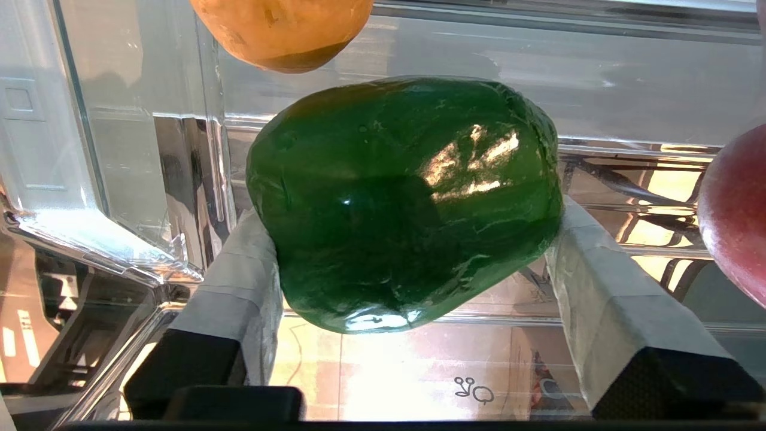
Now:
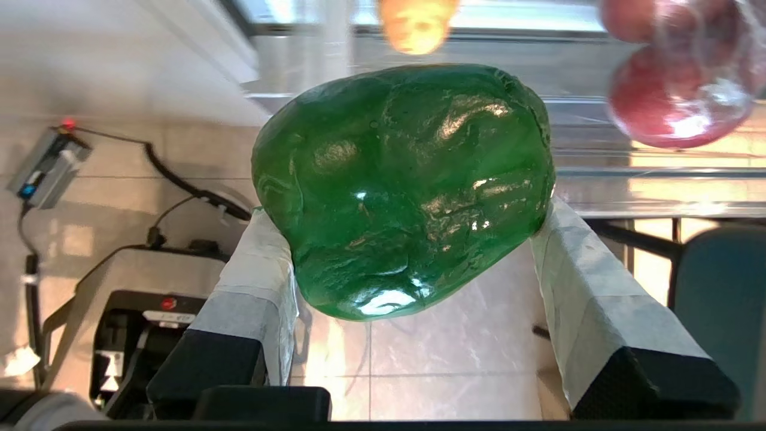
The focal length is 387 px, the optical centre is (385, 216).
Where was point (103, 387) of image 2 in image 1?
[61, 306]
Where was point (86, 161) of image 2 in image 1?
out of view
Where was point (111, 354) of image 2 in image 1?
[62, 277]
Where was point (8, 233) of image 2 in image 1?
out of view
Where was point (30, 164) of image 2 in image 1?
out of view
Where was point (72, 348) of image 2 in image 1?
[15, 272]
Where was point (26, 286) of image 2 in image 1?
out of view
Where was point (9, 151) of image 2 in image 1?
out of view
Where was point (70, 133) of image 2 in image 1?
out of view
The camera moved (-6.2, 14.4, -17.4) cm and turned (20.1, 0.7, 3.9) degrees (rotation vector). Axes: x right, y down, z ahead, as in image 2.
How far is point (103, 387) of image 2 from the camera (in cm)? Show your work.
In image 1: (61, 306)
Lens distortion: small
With the camera's turn undone = (61, 306) rotated by (-20.1, -0.7, -3.9) degrees = (7, 500)
Parallax in y = 500 − 387 = 113 px
Pixels from centre = 500 − 216 = 284 px
Depth = (focal length × move down − pixels from centre × move ahead) ÷ parallax = (387 × 14.4 − 284 × (-17.4)) ÷ 113 = (5572.8 − (-4941.6)) ÷ 113 = 10514.4 ÷ 113 = 93.0 cm
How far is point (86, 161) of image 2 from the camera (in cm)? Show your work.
In image 1: out of view, so can't triangulate
Estimated depth ≈ 111.6 cm
